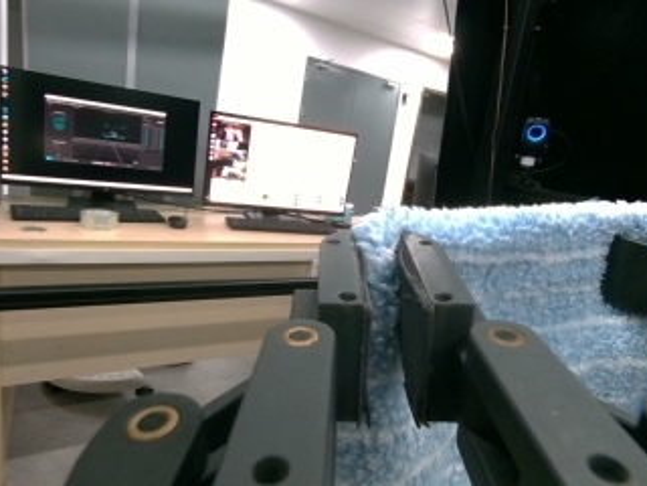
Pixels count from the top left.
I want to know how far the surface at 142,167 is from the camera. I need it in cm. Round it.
About 157 centimetres from the camera.

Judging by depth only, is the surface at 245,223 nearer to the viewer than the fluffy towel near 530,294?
no

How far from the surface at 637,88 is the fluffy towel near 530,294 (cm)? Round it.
I get 137 centimetres.

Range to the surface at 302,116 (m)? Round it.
I'd estimate 4.08 metres.

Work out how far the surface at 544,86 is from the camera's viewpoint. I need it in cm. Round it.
Close to 141 centimetres.

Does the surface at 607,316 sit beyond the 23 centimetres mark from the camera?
no

